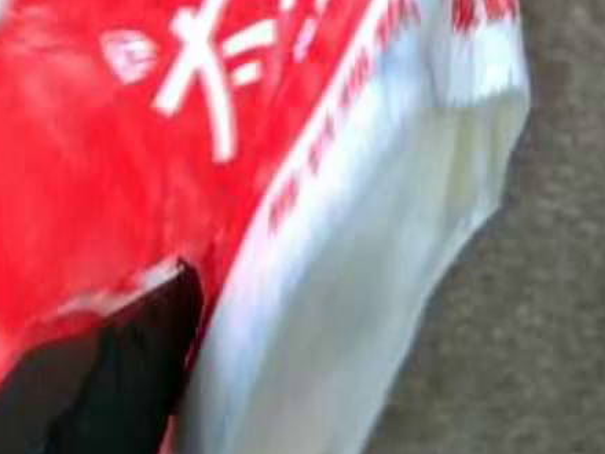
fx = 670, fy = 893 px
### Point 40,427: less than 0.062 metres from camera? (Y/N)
N

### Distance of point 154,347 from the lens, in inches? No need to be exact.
4 inches

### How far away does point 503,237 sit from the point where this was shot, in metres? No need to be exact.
0.16 metres

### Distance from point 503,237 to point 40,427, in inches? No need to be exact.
4 inches

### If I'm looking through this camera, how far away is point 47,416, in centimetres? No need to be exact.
9 centimetres

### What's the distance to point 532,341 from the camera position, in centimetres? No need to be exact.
15 centimetres

